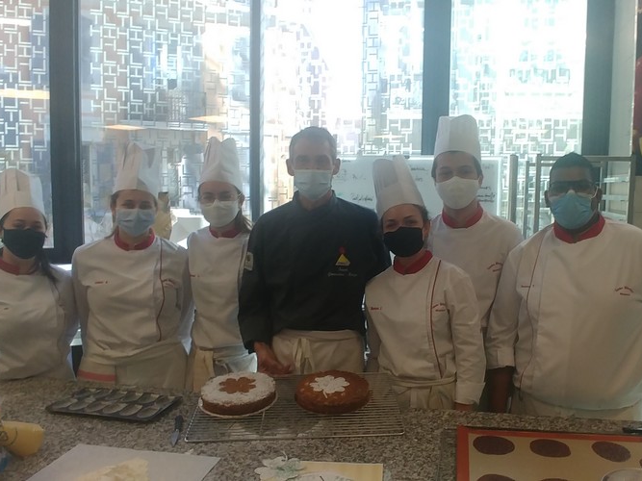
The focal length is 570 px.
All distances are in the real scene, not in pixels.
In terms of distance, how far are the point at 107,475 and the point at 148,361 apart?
0.96 metres

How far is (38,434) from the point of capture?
133cm

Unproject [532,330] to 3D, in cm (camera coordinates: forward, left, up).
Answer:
(178, -69, -29)

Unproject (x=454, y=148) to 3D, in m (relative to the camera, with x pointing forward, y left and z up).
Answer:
(2.15, -0.52, 0.35)

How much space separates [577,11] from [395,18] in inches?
42.0

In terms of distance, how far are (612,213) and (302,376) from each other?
207cm

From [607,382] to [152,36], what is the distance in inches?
119

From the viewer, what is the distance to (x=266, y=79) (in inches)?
137

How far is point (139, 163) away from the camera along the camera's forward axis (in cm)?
214

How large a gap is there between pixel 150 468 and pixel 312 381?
47 cm

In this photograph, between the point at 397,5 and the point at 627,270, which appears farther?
the point at 397,5

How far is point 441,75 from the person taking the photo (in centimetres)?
330

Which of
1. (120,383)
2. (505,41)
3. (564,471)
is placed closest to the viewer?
(564,471)

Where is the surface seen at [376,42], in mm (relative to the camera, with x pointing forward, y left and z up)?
(3380, -338, 1183)

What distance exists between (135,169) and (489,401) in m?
1.52

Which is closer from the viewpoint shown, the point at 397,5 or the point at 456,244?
the point at 456,244

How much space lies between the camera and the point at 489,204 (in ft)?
10.3

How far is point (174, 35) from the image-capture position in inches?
135

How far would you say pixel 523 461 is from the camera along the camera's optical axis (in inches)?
45.4

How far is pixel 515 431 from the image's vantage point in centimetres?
129

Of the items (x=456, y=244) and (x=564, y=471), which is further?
(x=456, y=244)

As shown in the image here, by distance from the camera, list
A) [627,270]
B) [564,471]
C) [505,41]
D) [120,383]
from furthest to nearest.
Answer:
[505,41]
[120,383]
[627,270]
[564,471]

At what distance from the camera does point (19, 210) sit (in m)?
2.05
